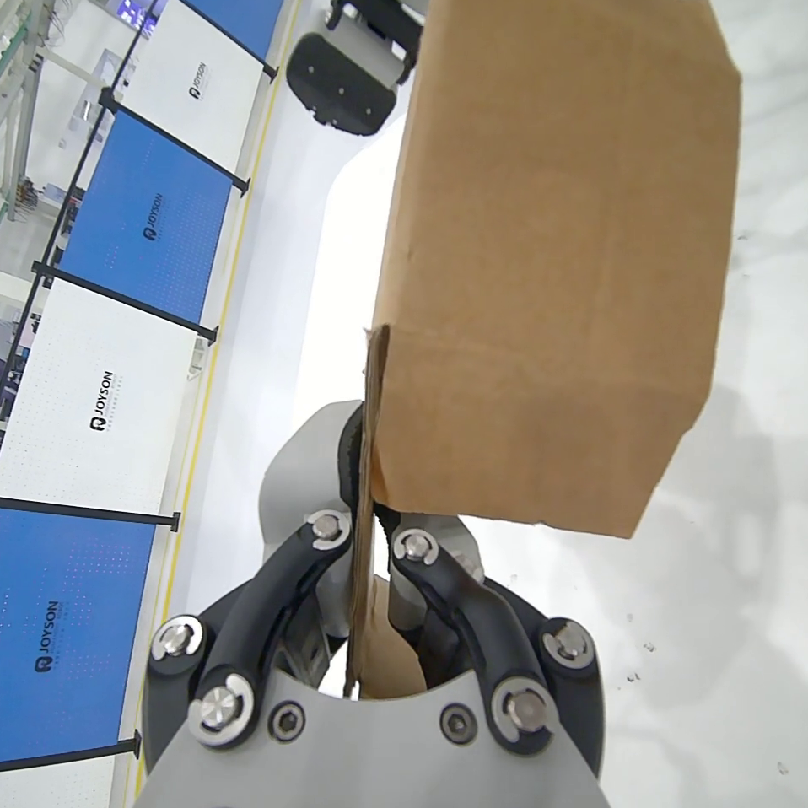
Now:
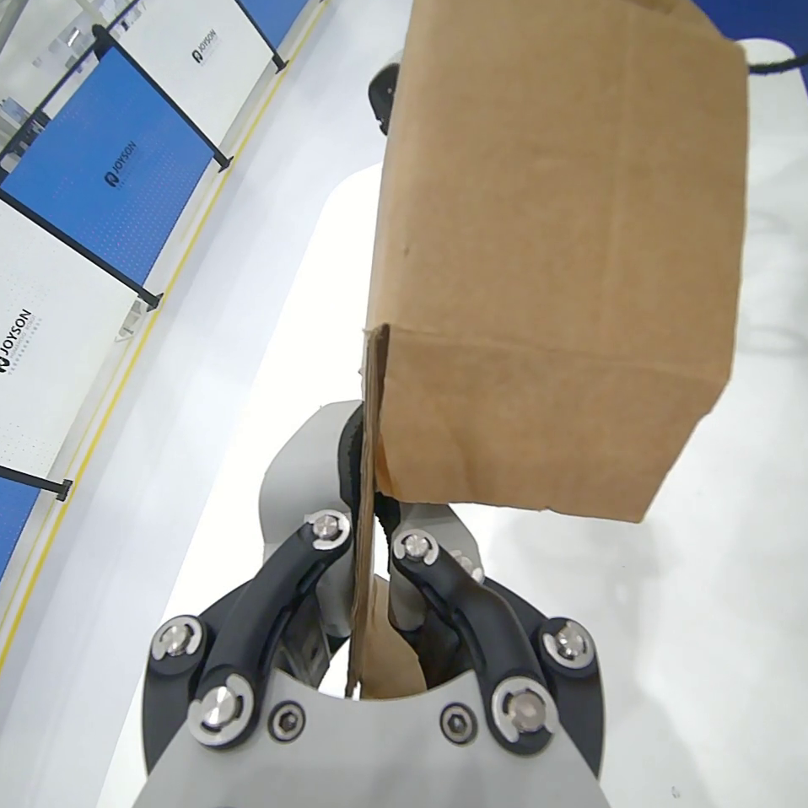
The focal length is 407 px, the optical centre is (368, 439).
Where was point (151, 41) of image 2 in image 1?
[151, 92]
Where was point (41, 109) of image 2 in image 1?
[75, 184]
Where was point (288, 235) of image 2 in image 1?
[315, 238]
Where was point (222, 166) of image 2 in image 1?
[242, 190]
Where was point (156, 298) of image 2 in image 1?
[213, 331]
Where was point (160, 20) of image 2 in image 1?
[154, 68]
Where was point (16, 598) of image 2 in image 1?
[155, 623]
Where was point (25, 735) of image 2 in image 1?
hidden
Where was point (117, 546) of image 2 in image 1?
[228, 564]
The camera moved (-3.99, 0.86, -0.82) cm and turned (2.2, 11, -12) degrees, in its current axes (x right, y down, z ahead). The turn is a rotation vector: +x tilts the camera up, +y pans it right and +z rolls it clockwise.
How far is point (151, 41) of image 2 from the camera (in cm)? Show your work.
In image 1: (151, 92)
Lens distortion: too large to triangulate
Depth ~ 254.0 cm
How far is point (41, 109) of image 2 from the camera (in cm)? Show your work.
In image 1: (75, 184)
Lens distortion: too large to triangulate
Depth ~ 212.9 cm
